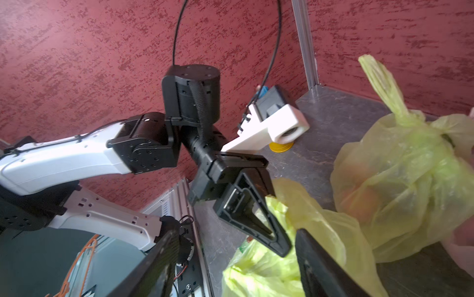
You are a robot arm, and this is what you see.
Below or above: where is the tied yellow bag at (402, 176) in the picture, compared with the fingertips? Above
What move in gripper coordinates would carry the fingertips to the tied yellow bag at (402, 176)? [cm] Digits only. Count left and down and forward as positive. [-25.2, 6.3, 14.4]
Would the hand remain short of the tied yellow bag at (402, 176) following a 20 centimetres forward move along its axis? Nope
